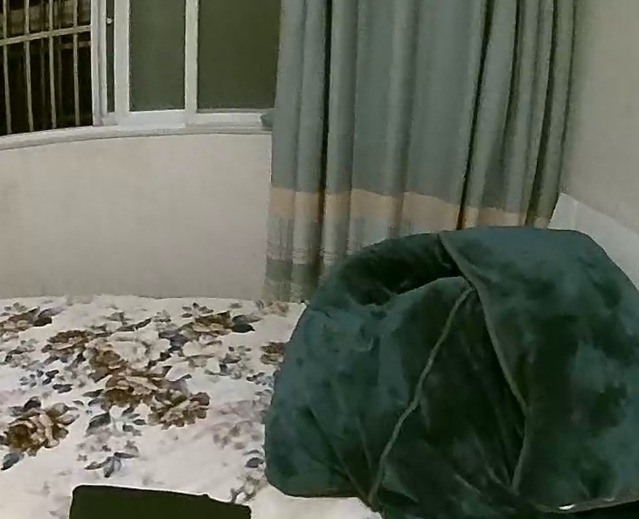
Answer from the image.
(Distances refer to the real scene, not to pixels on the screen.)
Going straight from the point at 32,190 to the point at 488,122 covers 4.8 feet.
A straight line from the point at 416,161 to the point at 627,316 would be 2.9 feet long.
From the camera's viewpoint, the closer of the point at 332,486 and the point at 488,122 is the point at 332,486.
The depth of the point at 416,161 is 5.3 feet.
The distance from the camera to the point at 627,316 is 2.9 feet.
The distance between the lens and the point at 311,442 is 3.0 feet.
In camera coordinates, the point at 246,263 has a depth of 5.7 feet.
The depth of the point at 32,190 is 5.4 feet.
